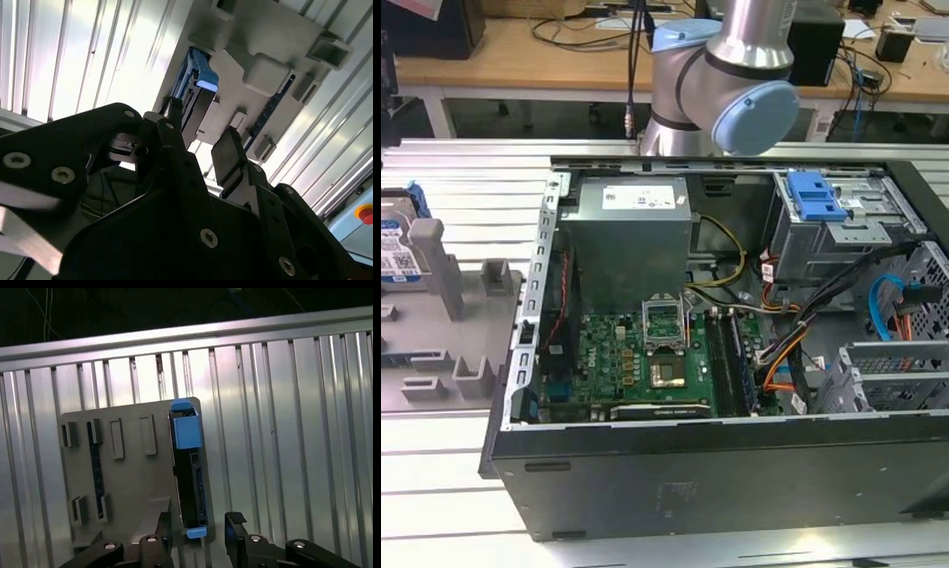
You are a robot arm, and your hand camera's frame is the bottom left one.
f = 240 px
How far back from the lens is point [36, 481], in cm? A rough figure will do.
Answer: It's about 35 cm away.
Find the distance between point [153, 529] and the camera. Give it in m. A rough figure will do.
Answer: Its depth is about 0.12 m.
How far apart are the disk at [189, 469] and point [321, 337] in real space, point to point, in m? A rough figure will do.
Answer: Just about 0.31 m.
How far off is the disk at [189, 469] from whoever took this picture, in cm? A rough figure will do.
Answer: The depth is 20 cm.
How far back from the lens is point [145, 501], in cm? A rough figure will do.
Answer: Roughly 35 cm.
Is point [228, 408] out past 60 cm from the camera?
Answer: Nope.
